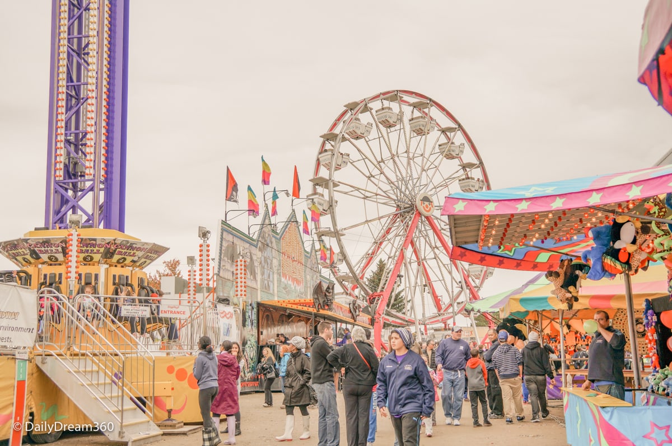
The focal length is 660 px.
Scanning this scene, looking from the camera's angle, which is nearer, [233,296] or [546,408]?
[546,408]

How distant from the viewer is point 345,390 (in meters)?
7.60

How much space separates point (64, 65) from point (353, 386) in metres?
16.7

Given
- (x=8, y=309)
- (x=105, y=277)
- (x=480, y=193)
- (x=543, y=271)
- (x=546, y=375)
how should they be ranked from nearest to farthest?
1. (x=480, y=193)
2. (x=8, y=309)
3. (x=543, y=271)
4. (x=546, y=375)
5. (x=105, y=277)

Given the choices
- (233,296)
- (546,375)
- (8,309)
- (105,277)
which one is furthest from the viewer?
(233,296)

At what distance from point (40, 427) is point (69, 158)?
12224 mm

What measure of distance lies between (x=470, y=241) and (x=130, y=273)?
13.4 metres

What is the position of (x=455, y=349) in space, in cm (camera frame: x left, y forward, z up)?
(-216, 1182, -228)

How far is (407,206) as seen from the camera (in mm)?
28438

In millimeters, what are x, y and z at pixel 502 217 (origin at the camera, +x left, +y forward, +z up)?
(-1975, 7797, 60)

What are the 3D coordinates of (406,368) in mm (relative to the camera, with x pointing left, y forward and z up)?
(-720, 6711, -1491)

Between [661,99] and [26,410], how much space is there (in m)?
9.59

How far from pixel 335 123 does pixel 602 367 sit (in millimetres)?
21281

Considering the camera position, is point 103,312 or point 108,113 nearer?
point 103,312

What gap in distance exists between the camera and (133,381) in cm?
1131

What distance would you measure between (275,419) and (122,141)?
38.3 feet

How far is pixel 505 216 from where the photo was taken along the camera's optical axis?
7.69 m

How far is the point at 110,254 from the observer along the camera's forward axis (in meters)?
18.9

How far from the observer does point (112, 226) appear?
20062 mm

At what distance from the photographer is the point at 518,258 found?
9766mm

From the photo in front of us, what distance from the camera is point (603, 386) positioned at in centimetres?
786

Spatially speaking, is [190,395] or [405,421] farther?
[190,395]

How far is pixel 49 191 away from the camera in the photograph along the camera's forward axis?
1984 cm
